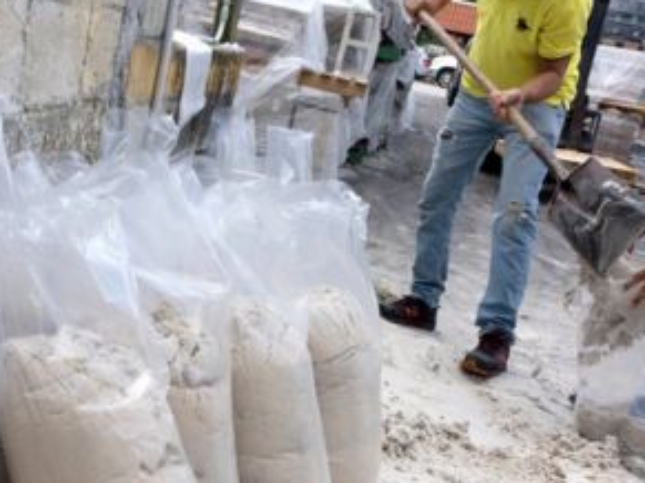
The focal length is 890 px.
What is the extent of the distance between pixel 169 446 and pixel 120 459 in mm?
102

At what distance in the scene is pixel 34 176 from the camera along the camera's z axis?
5.67ft

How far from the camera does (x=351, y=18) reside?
6.98 m

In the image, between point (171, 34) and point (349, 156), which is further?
point (349, 156)

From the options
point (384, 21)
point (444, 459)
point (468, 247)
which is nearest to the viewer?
point (444, 459)

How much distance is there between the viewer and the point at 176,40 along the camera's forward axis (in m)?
3.19

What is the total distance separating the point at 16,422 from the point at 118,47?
158cm

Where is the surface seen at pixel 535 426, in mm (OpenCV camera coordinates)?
(703, 620, 3060)

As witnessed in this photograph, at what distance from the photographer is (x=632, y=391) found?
295cm

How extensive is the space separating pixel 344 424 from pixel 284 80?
401 cm

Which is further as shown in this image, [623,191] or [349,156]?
[349,156]

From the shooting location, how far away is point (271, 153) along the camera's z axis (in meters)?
2.61

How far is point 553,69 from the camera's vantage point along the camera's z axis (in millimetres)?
3427

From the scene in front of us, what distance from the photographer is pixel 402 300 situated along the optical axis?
389 cm

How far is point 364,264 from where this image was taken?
230cm

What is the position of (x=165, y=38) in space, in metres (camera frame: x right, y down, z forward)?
(-0.52, -0.67, 2.94)

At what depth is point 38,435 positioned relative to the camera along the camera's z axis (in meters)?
1.25

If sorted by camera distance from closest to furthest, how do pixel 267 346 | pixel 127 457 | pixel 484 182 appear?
pixel 127 457
pixel 267 346
pixel 484 182

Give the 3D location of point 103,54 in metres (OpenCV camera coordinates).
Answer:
(-0.62, -0.53, 2.49)

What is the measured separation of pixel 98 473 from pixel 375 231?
4738 mm

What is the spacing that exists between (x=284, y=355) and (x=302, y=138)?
110 centimetres

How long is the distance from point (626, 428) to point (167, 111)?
1.85 meters

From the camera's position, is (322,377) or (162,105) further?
(162,105)
